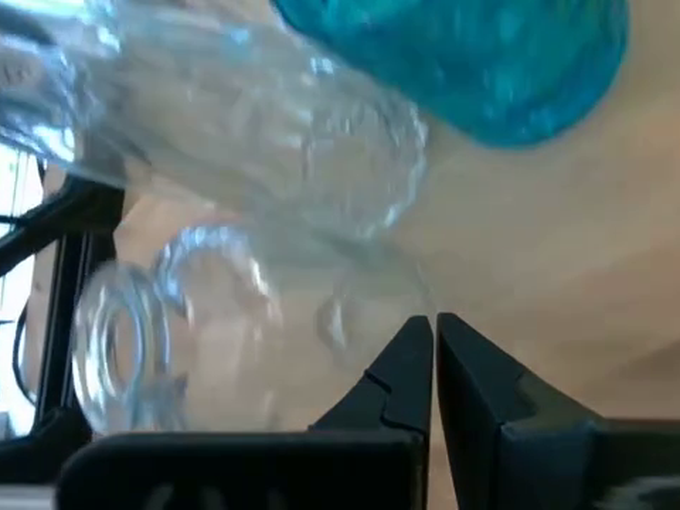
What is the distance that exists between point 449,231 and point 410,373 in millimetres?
94

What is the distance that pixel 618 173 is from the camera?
12.4cm

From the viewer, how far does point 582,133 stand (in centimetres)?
13.1

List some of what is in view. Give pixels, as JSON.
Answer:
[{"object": "clear vases", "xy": [336, 156]}]

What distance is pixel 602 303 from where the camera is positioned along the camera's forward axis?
12.5cm

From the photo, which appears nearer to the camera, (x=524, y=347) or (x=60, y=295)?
(x=524, y=347)

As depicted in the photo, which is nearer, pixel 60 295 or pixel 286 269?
pixel 286 269

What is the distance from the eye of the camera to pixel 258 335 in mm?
222

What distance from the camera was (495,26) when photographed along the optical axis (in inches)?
3.38

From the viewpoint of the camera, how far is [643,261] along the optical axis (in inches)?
4.68

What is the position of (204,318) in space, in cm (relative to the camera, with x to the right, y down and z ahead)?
(-7.1, 3.3, 25.1)

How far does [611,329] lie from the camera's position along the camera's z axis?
0.123 metres

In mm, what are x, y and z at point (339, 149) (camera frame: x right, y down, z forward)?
(0, -41, 179)

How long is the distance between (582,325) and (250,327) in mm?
151

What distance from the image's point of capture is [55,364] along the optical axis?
43.7 cm

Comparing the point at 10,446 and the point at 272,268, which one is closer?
the point at 272,268

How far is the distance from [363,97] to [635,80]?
0.299 ft
